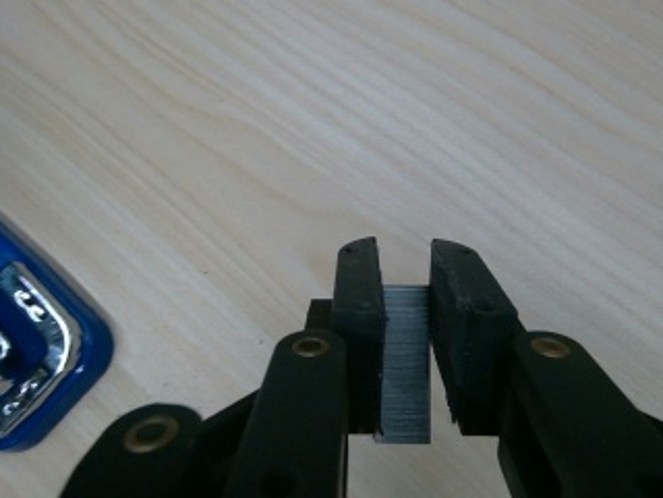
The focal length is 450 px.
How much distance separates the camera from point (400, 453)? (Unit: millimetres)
155 mm
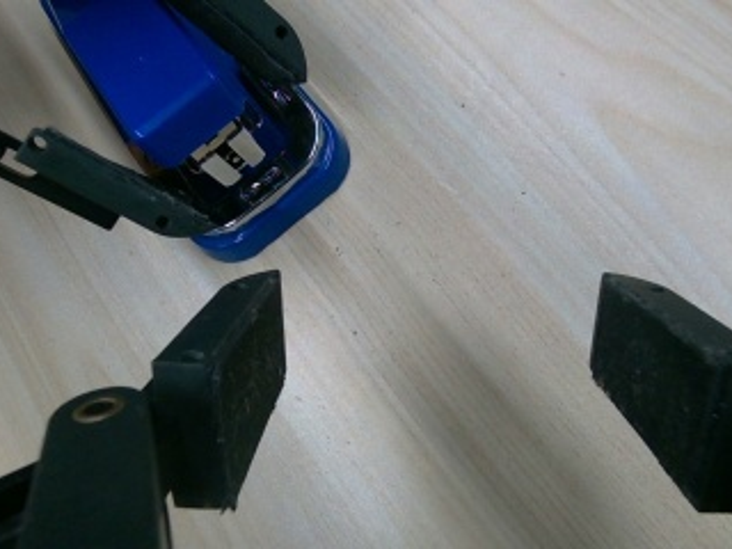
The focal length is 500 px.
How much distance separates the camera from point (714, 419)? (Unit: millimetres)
65 mm
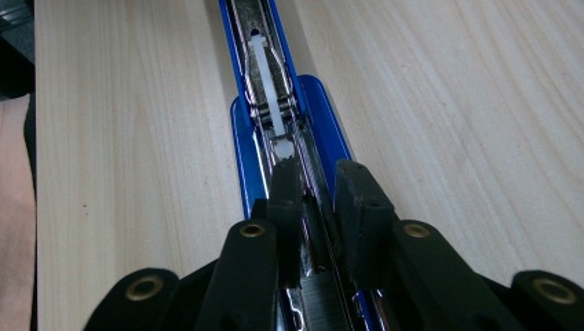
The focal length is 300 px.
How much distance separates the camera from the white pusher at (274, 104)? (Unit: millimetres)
124 mm
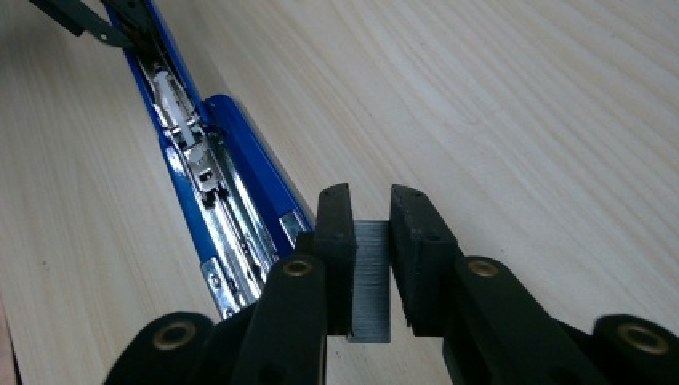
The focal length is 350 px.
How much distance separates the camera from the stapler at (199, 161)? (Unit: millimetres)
163 mm
